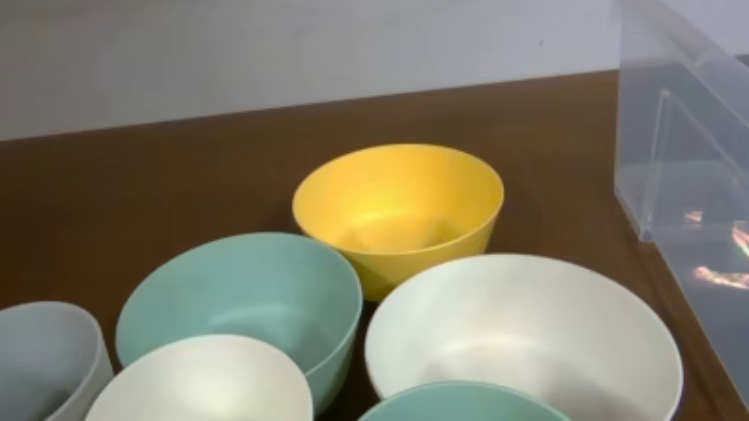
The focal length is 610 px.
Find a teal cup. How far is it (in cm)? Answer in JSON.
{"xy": [264, 285], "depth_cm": 34.5}
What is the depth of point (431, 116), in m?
0.534
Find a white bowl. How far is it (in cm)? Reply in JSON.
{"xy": [506, 320], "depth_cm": 29.6}
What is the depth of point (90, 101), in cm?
62.1
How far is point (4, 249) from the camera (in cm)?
46.8
